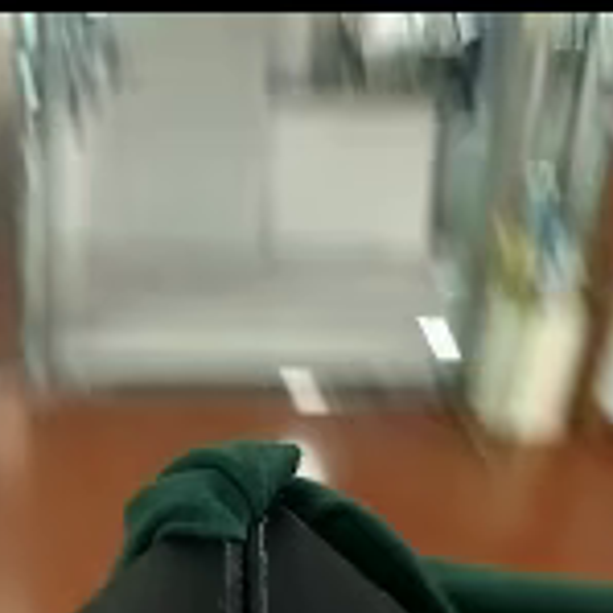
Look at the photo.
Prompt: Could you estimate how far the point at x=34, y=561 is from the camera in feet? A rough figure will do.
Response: The distance from the camera to the point at x=34, y=561 is 3 feet.

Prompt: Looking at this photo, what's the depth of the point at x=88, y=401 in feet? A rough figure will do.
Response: The image puts the point at x=88, y=401 at a depth of 4 feet.

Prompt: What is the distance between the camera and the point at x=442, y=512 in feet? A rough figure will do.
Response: The distance between the camera and the point at x=442, y=512 comes out to 4 feet.

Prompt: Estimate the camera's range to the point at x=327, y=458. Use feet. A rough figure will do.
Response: The point at x=327, y=458 sits 4 feet from the camera.

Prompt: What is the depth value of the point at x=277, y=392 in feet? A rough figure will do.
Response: From the lens, the point at x=277, y=392 is about 5 feet away.

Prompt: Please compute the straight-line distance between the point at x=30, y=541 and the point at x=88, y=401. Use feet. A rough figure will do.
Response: The estimated distance from the point at x=88, y=401 to the point at x=30, y=541 is 1 foot.

